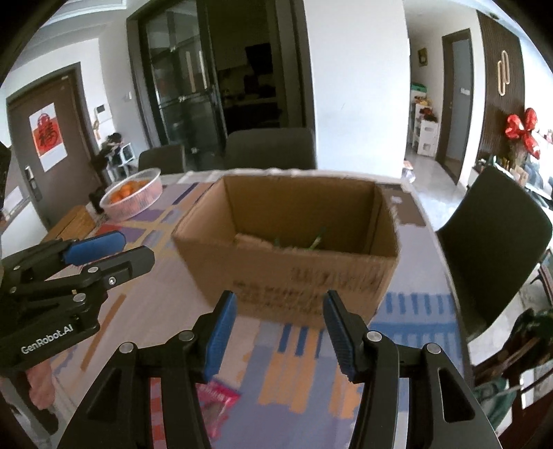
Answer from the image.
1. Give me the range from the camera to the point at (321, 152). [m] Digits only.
1.314
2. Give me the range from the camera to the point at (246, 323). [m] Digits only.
0.286
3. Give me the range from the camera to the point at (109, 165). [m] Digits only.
1.614
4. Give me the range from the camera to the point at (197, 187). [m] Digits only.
0.653
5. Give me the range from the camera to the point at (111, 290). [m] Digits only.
0.344
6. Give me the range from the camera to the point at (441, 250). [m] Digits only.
0.338
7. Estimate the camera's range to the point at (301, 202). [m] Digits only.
0.306
